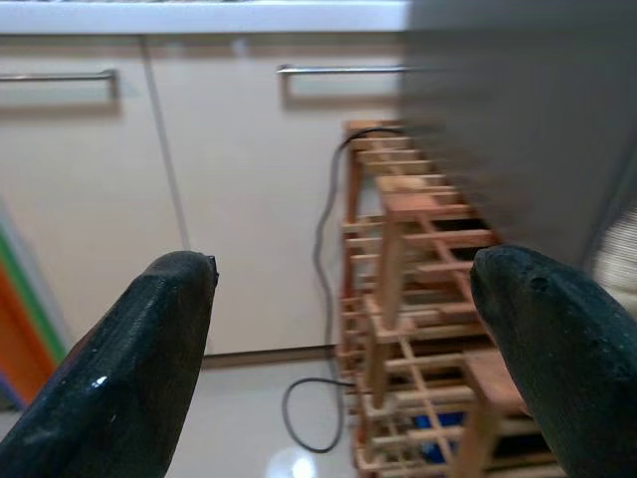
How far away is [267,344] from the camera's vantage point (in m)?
0.872

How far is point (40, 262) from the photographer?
716 millimetres

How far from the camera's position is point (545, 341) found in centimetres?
7.4

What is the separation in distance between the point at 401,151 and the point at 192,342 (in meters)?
0.442

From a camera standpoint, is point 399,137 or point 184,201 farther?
point 184,201

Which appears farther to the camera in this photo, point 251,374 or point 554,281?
point 251,374

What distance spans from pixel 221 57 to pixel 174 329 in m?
0.547

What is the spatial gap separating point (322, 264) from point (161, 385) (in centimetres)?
69.0

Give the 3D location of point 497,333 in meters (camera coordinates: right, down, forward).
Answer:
(0.042, 0.024, 0.093)

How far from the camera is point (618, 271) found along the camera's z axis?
0.224m

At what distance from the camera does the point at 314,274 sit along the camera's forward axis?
76.8 centimetres

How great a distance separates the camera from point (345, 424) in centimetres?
84.5

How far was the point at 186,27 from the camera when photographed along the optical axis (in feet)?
1.704

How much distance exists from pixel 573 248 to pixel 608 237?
1.15 inches

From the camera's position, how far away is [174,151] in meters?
0.615

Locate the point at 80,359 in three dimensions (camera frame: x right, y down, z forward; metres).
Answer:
(-0.035, 0.019, 0.059)

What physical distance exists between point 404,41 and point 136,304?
1.866 feet

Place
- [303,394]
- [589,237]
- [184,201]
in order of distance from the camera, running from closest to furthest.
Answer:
[589,237] → [184,201] → [303,394]

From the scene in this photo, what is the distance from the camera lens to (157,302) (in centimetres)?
7.0

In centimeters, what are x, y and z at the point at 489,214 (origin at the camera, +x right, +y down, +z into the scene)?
(16.4, -1.6, 38.1)

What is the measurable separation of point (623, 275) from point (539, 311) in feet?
0.640

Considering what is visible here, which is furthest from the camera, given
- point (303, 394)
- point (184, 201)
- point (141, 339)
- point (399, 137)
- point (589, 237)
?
point (303, 394)

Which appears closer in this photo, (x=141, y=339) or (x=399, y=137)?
(x=141, y=339)
